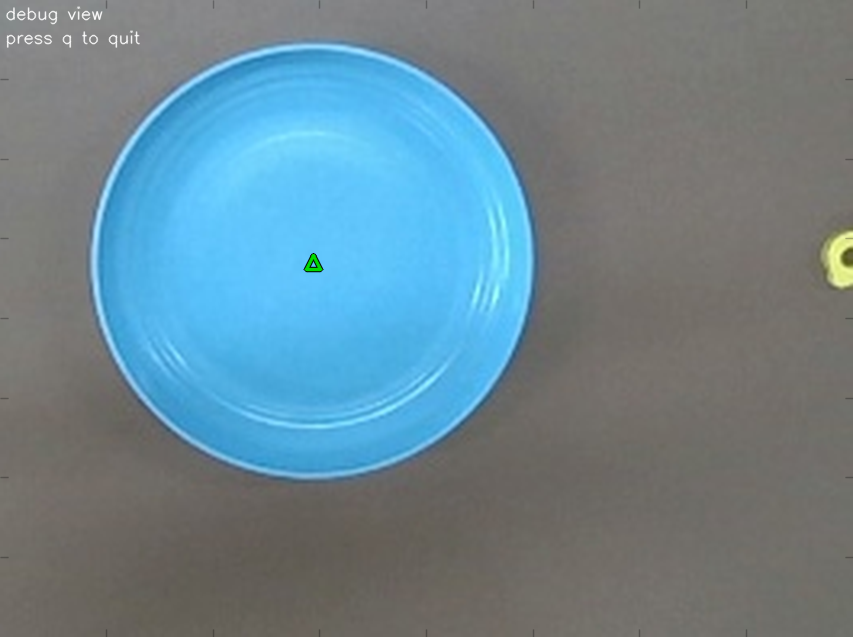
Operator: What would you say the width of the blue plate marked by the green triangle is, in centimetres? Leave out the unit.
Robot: 19.8
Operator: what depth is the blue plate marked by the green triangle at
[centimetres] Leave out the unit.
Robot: 57.5
